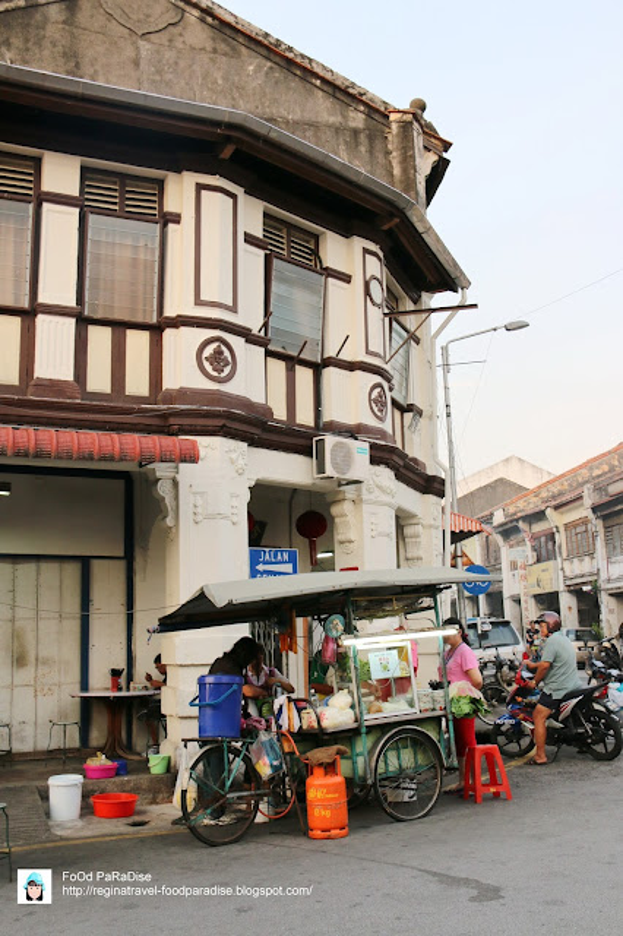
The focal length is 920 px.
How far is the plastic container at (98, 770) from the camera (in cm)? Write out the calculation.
Edge pixels: (83, 771), (117, 770)
Actual size ≈ 35.0 cm
Size in pixels = √((117 - 83)² + (771 - 770)²) = 34 px
Distance = focal length × actual size / size in pixels = 920 × 35.0 / 34 = 947.1 cm
